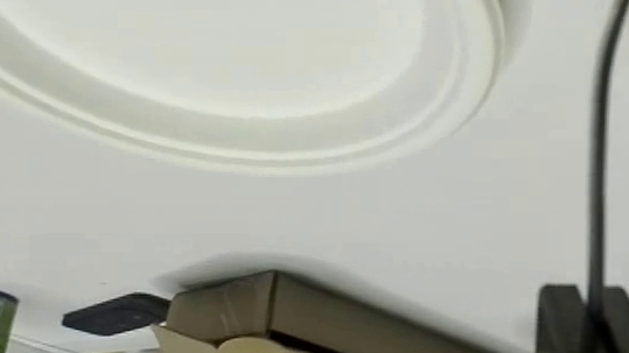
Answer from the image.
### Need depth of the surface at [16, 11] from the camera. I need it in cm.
About 34.7 centimetres from the camera.

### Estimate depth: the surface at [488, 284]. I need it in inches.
It's about 22.0 inches away.

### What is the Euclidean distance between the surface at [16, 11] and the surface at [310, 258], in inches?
I get 10.4 inches.

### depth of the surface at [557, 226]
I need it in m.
It's roughly 0.457 metres from the lens.

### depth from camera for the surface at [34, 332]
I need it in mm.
Around 836 millimetres.

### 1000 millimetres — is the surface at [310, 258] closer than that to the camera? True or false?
true

